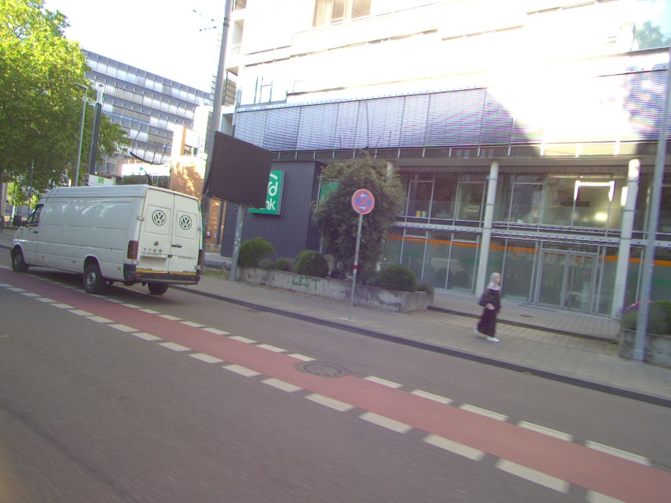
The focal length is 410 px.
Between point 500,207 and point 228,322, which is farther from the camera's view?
point 500,207

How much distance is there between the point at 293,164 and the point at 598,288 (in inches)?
689

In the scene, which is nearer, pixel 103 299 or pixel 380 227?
pixel 103 299

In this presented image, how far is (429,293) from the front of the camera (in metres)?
13.6

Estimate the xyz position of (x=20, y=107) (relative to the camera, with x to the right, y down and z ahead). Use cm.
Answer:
(-2435, -1072, 3406)

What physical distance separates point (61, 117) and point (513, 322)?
151 feet

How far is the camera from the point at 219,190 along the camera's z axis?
14.3 m

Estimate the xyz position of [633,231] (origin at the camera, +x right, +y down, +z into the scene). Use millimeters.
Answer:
(12450, -833, 16578)

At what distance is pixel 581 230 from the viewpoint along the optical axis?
17.0m

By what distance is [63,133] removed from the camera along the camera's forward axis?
1448 inches

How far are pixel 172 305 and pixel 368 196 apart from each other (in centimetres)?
543

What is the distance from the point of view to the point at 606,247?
1730 centimetres

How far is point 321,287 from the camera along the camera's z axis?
1398 centimetres

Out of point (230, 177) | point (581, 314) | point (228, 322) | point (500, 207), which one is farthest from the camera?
point (500, 207)

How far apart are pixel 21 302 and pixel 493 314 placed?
980 centimetres

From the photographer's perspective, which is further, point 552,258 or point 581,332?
point 552,258

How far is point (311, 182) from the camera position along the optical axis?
80.8ft

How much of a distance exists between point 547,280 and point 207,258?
15241mm

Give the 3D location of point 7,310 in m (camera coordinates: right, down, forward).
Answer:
(-5.54, 0.97, 7.36)

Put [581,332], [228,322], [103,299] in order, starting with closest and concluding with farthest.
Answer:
[228,322], [103,299], [581,332]

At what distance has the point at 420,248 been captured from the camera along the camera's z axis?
22260 mm

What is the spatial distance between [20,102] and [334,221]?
34.3 m

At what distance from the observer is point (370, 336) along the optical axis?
30.5ft
